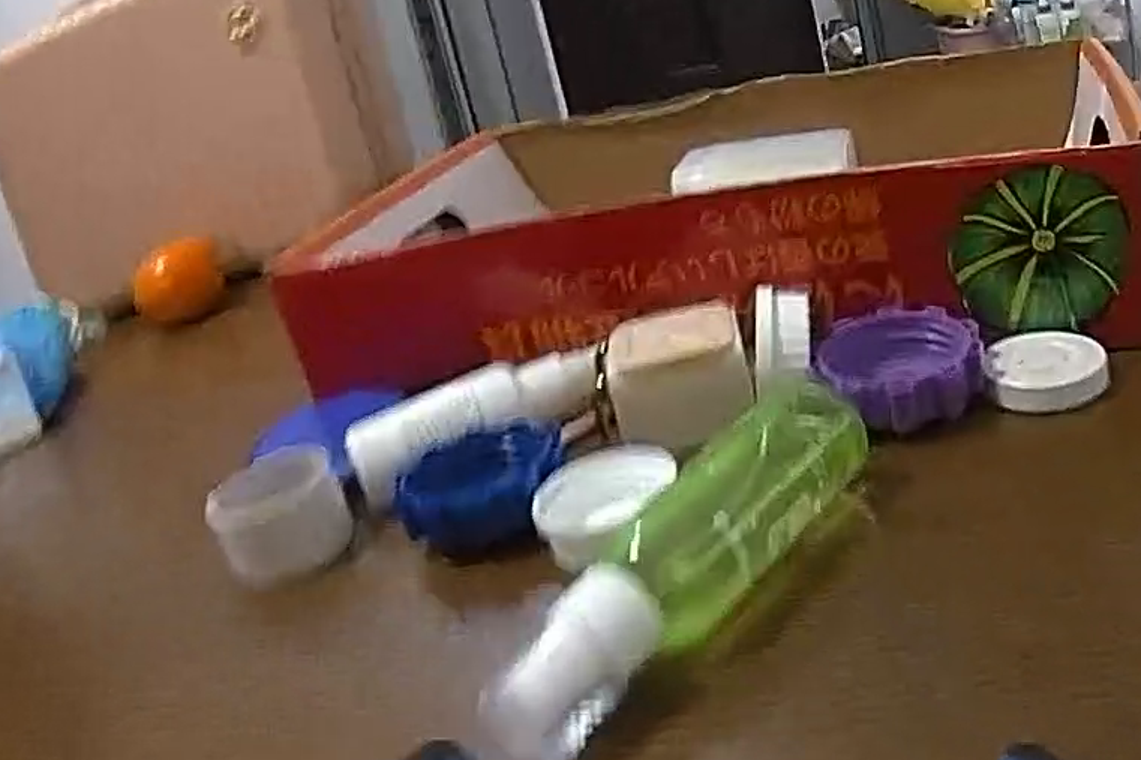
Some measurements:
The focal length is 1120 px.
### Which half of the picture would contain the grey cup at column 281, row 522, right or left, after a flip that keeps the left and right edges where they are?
left

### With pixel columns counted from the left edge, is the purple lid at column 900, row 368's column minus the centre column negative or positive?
positive

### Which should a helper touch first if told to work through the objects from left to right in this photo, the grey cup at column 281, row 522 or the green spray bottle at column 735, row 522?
the grey cup

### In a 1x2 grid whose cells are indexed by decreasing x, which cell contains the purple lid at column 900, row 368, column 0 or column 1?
column 0

